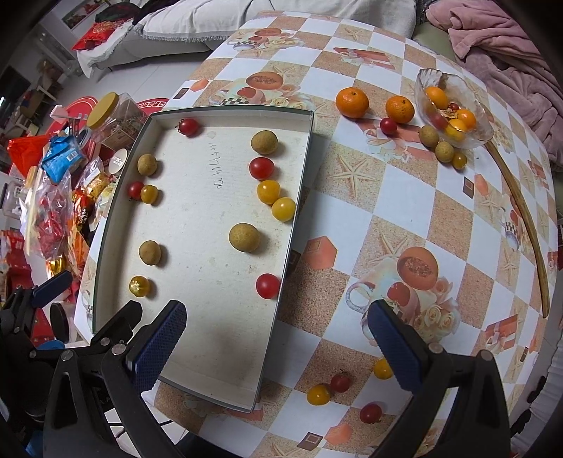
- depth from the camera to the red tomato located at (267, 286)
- Around 18.0 centimeters
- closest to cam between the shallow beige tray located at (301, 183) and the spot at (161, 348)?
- The spot at (161, 348)
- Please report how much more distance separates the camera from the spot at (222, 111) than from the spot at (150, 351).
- Around 13.7 centimeters
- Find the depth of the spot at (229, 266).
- Around 20.1 centimeters
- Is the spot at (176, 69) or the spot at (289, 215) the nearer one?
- The spot at (289, 215)
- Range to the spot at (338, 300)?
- Around 18.9 centimeters
